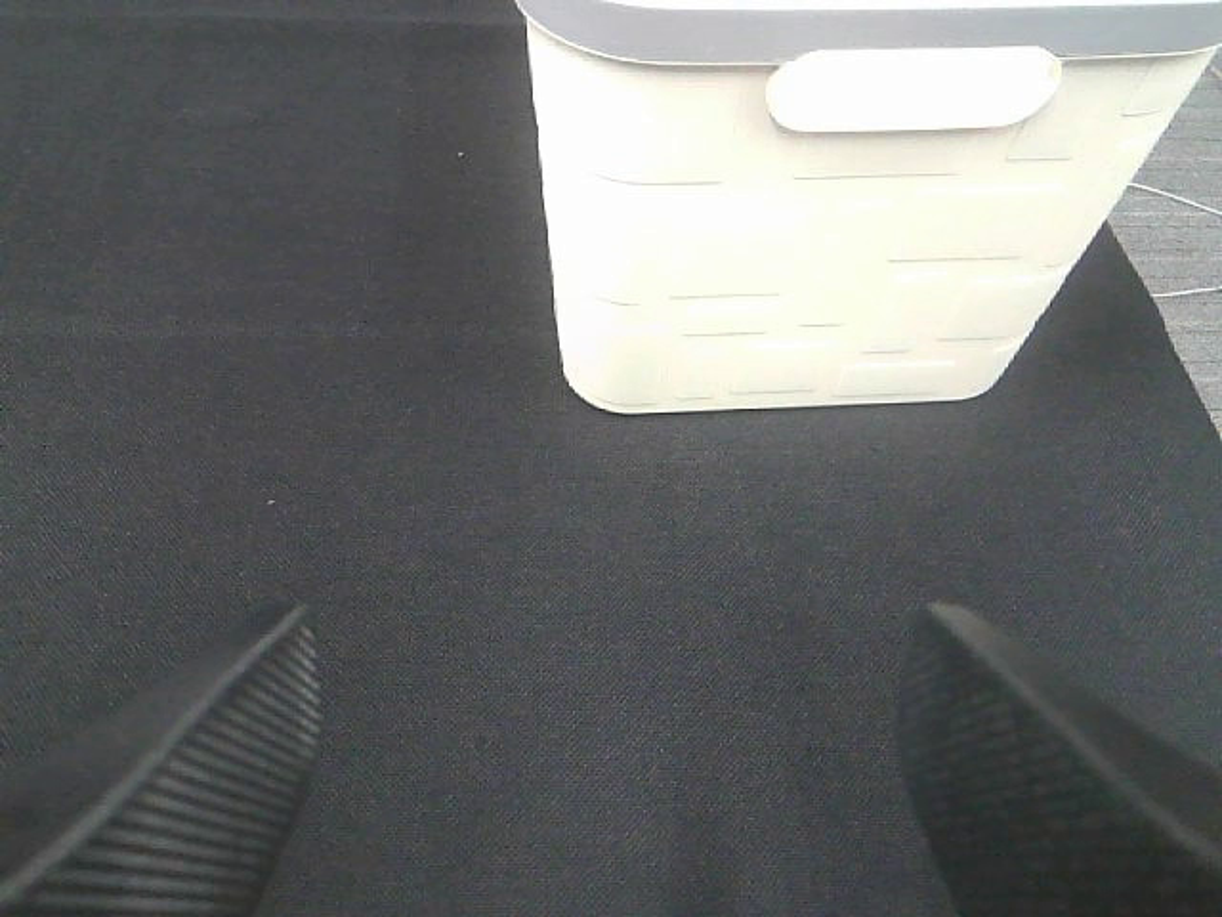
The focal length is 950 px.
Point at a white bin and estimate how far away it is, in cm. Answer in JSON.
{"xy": [802, 268], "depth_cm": 35.6}
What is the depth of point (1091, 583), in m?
0.39
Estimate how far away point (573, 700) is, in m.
0.35
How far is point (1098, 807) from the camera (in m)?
0.08
